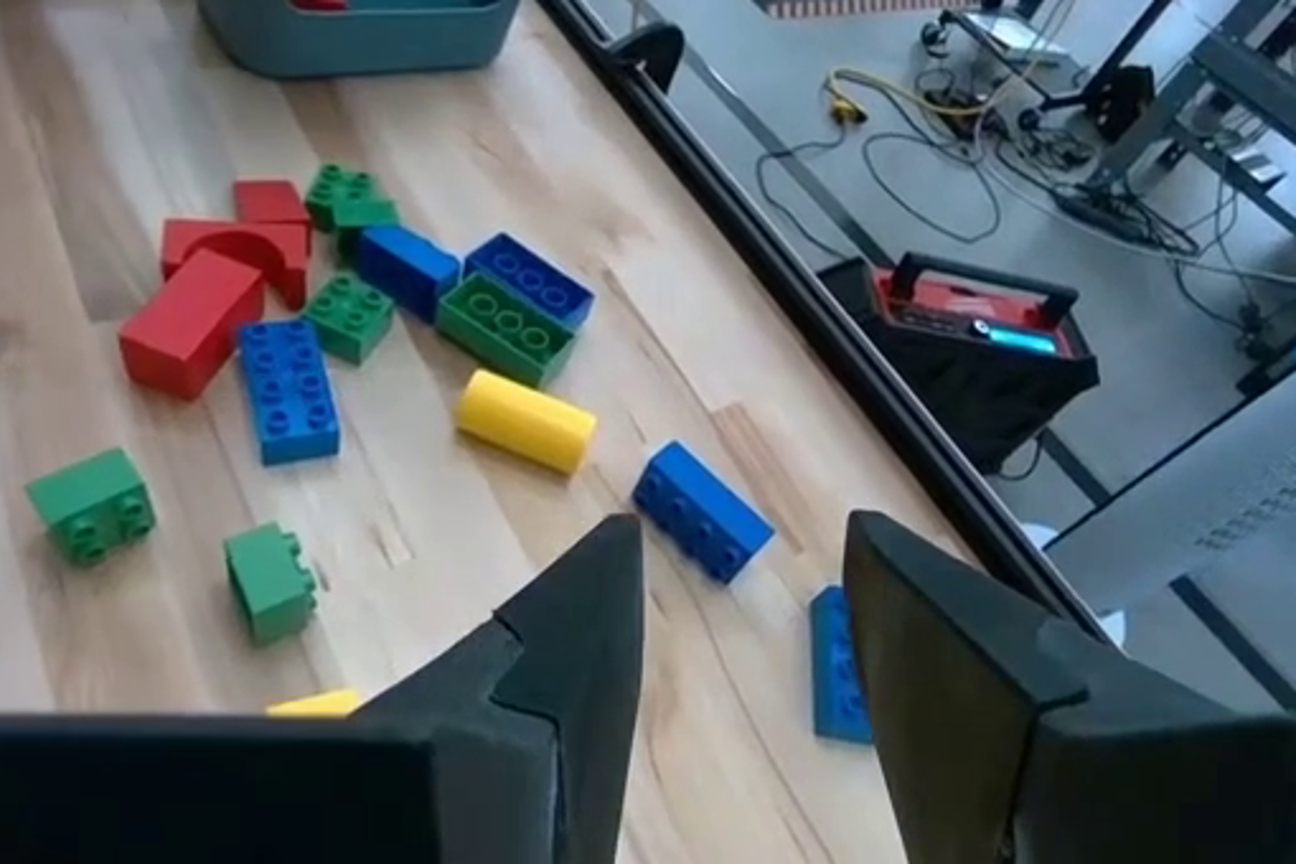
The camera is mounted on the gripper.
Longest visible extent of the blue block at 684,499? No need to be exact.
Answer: 6 cm
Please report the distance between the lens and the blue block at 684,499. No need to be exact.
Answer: 38 cm
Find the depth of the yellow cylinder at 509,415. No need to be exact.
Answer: 38 cm
